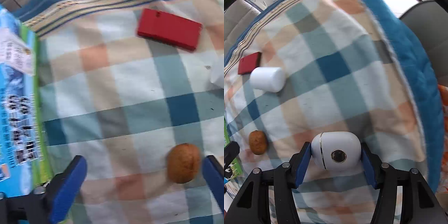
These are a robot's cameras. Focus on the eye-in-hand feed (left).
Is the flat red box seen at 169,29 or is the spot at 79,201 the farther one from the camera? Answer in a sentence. When the flat red box seen at 169,29 and the spot at 79,201 are compared by camera distance, the farther is the spot at 79,201.
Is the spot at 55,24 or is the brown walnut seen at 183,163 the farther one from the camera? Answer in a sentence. When the spot at 55,24 and the brown walnut seen at 183,163 are compared by camera distance, the farther is the spot at 55,24.
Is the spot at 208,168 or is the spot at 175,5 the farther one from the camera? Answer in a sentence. When the spot at 208,168 and the spot at 175,5 are compared by camera distance, the farther is the spot at 175,5.
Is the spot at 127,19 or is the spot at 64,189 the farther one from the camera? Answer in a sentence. When the spot at 127,19 and the spot at 64,189 are compared by camera distance, the farther is the spot at 127,19.
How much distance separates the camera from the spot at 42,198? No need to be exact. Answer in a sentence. The camera is separated from the spot at 42,198 by 7 cm.
